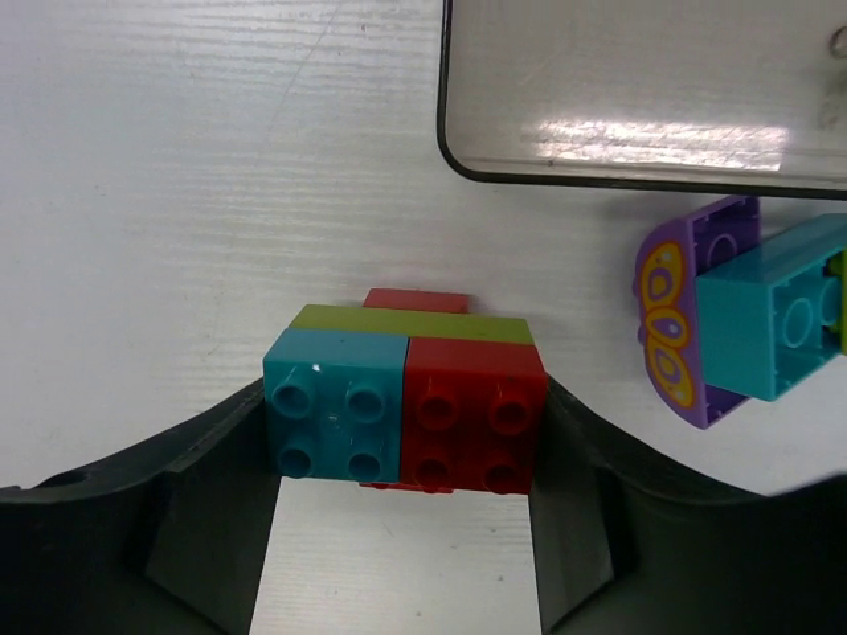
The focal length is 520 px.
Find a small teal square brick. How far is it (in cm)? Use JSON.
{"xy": [334, 382], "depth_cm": 11.5}
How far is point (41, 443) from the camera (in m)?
0.198
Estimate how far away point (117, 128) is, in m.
0.159
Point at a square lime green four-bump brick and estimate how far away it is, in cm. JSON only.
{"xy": [315, 316], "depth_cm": 13.8}
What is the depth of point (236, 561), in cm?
10.4
